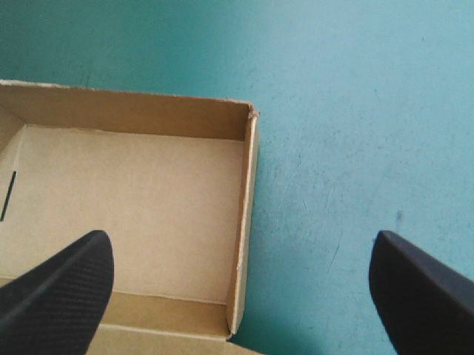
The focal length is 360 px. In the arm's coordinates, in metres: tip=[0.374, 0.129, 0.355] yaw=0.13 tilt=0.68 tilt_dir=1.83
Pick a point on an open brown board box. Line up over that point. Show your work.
Open brown board box: at (149, 200)
Spot straight below the gripper: (261, 270)
Gap right in the picture ~ -0.123 m
Gap up in the picture ~ 0.073 m
Picture right, in the arm's axes = (cos(yaw), sin(yaw)) = (cos(0.13), sin(0.13)) = (0.992, 0.130)
Picture up, in the arm's axes = (-sin(yaw), cos(yaw)) = (-0.130, 0.992)
Move = gap right * picture right + gap up * picture up = -0.123 * (0.992, 0.130) + 0.073 * (-0.130, 0.992) = (-0.132, 0.056) m
Target = tip + move = (0.374, 0.129) + (-0.132, 0.056) = (0.242, 0.185) m
Distance to move = sqrt((-0.132)**2 + 0.056**2) = 0.143 m
Lined up before moving (within 0.02 m)? 0.143 >= 0.02, so no
